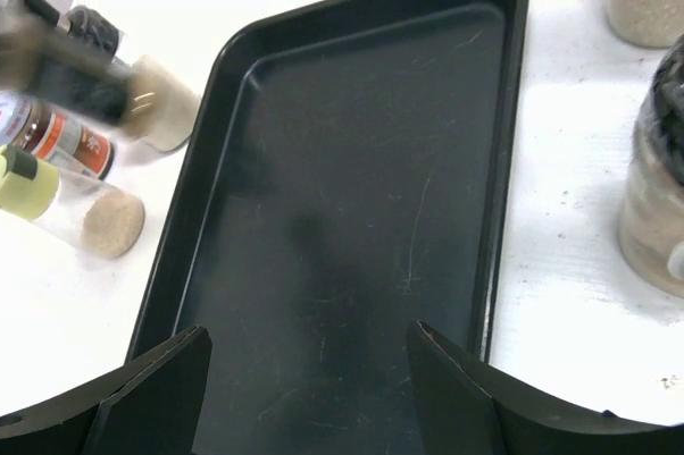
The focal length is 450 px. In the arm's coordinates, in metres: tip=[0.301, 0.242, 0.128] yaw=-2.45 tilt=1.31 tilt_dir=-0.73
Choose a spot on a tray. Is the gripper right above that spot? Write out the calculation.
Tray: at (336, 212)
Where the gripper would land: (414, 380)
Gap right in the picture ~ -0.040 m
Gap up in the picture ~ 0.111 m
Picture right, in the arm's axes = (cos(yaw), sin(yaw)) = (cos(-2.45), sin(-2.45)) = (-0.770, -0.638)
Picture up, in the arm's axes = (-sin(yaw), cos(yaw)) = (0.638, -0.770)
Move = gap right * picture right + gap up * picture up = -0.040 * (-0.770, -0.638) + 0.111 * (0.638, -0.770) = (0.102, -0.060) m
Goal = tip + move = (0.301, 0.242) + (0.102, -0.060) = (0.403, 0.182) m
Distance to move = sqrt(0.102**2 + (-0.060)**2) = 0.118 m
Lined up (within 0.02 m)? 0.118 >= 0.02, so no
